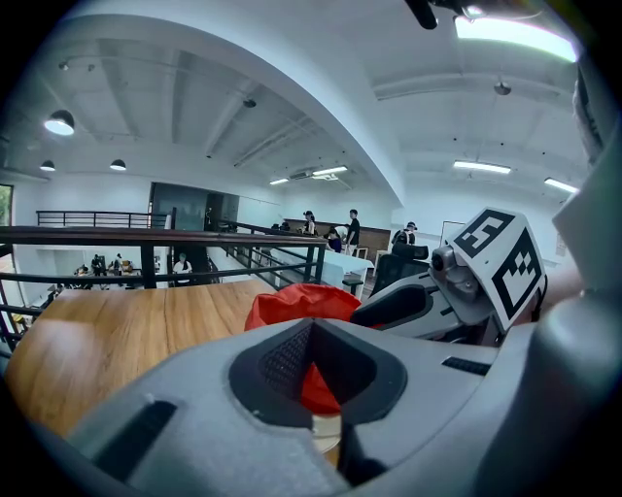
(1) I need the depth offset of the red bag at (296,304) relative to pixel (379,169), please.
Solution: about -1.85 m
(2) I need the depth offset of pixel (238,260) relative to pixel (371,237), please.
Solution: about -1.99 m
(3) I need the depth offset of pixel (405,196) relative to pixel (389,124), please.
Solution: about 1.65 m
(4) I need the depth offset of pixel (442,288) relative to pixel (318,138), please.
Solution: about -3.14 m
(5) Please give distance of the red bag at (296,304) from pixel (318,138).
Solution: about 4.19 m
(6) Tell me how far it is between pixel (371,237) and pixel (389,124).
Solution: about 3.44 m
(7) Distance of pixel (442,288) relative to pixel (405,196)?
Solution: about 4.92 m
